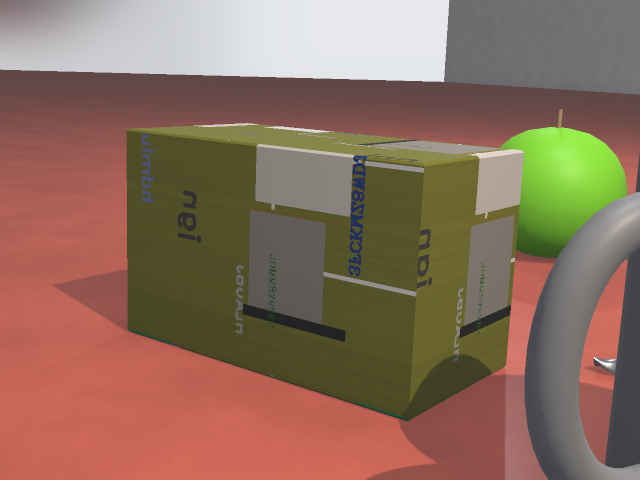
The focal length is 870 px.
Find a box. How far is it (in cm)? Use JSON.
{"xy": [325, 257], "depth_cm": 27.2}
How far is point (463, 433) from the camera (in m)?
0.255
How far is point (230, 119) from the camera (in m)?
1.503
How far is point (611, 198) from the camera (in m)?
0.464
